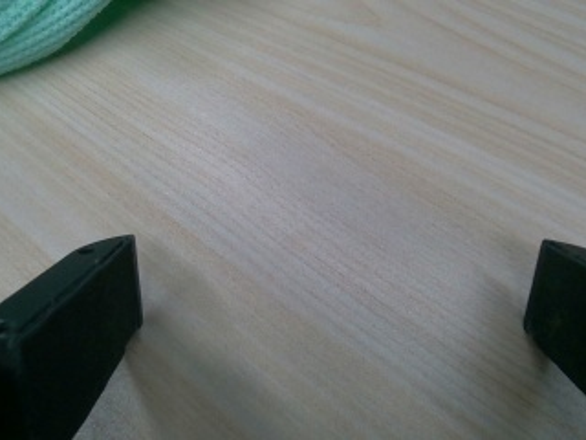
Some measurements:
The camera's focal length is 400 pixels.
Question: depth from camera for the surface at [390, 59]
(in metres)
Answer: Approx. 0.138 m.

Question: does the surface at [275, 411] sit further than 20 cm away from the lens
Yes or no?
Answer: No.

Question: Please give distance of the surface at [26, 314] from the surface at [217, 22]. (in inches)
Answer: Approx. 5.0 in.

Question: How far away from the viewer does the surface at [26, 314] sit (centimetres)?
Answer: Approx. 5.2 cm.

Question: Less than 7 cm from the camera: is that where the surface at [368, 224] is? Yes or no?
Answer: No.

